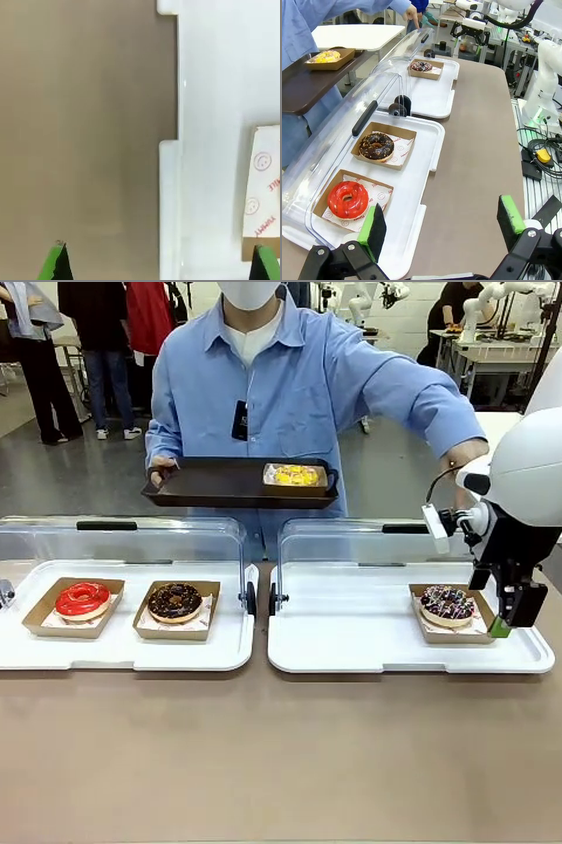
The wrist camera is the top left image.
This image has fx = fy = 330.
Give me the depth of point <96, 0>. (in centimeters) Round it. about 25 centimetres
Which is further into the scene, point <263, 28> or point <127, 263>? point <127, 263>
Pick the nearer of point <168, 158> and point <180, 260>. point <168, 158>
